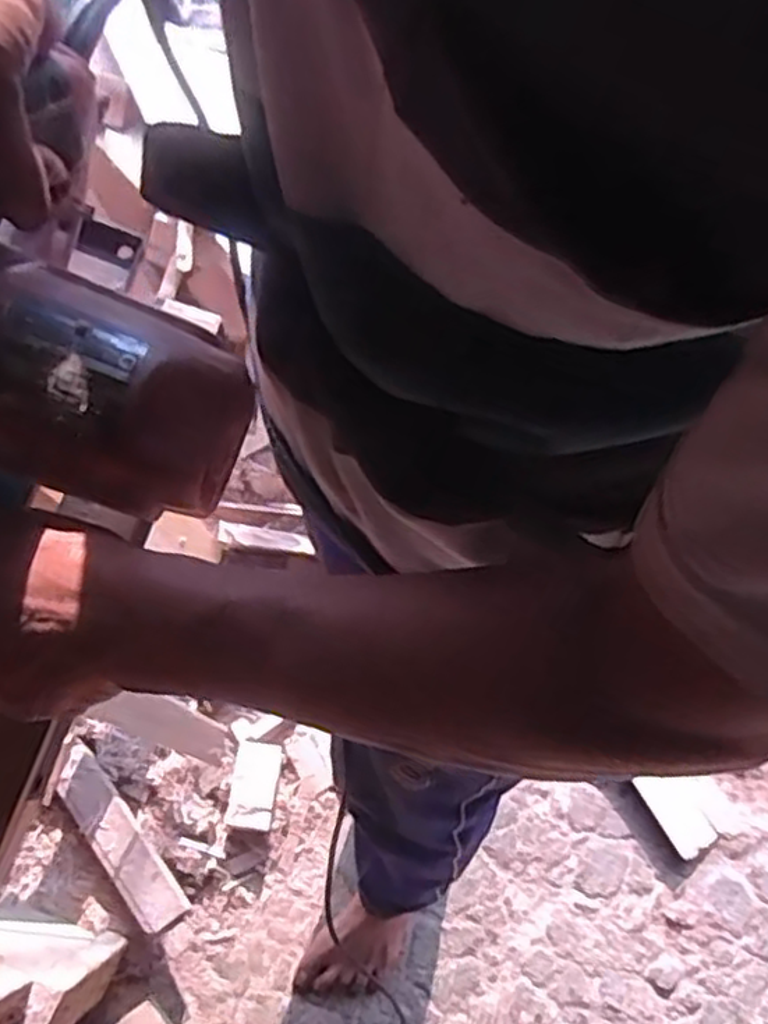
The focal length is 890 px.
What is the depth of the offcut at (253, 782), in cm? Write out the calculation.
Edges: (260, 742), (244, 833)
Real span ≈ 12.3 cm
Span in the image = √((260 − 244)² + (833 − 742)²) = 92 px
Distance = focal length × real span ÷ span in the image = 890 × 12.3 ÷ 92 = 119.0 cm
